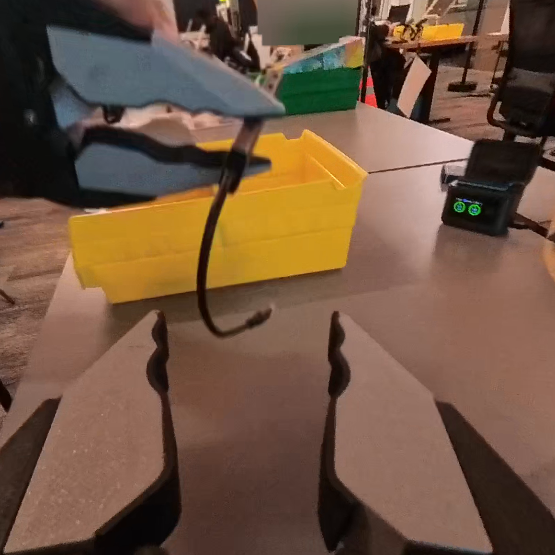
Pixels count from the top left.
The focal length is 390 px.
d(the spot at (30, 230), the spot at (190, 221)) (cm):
286.8
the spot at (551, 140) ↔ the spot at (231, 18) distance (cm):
344.0
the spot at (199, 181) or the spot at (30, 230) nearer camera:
spot at (199, 181)
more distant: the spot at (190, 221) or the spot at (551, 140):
spot at (551, 140)
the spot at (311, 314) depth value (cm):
38.2
